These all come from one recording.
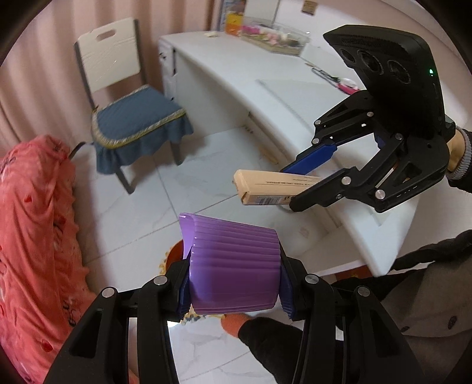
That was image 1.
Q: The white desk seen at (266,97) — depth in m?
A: 0.344 metres
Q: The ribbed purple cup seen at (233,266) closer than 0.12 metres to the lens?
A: yes
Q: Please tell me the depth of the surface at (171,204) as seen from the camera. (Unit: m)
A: 0.959 metres
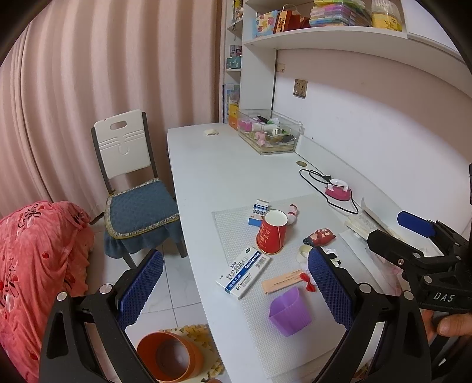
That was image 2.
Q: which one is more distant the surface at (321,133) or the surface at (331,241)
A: the surface at (321,133)
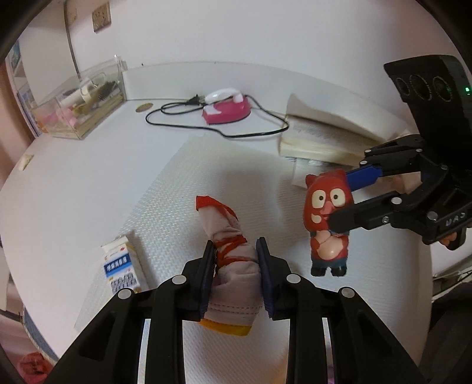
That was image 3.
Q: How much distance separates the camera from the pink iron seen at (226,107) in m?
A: 0.301 metres
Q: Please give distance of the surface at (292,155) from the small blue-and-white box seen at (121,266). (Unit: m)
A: 0.263 metres
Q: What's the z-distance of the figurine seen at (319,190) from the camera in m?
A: 0.118 metres
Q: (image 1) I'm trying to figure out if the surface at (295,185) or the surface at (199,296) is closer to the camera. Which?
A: the surface at (199,296)
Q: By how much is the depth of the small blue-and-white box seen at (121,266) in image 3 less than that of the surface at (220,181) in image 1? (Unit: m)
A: 0.922 metres
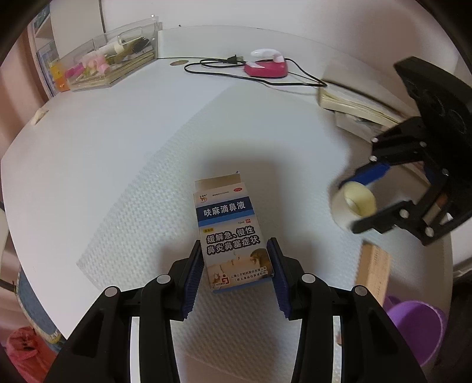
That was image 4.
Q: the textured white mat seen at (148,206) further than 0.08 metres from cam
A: yes
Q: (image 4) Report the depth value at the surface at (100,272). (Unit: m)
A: 0.115 metres
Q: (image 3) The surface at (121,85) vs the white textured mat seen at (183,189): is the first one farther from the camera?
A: yes
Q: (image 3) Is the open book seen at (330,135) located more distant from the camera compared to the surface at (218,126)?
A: no
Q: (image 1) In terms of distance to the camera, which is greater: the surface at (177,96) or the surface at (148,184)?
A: the surface at (148,184)
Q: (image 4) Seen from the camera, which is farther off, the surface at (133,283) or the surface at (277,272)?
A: the surface at (133,283)
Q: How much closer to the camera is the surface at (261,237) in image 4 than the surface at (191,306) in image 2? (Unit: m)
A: 0.793 metres
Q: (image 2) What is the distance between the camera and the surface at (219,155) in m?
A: 0.759 metres
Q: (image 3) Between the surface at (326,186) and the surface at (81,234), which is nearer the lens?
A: the surface at (326,186)
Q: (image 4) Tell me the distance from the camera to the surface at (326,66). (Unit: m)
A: 0.219 metres
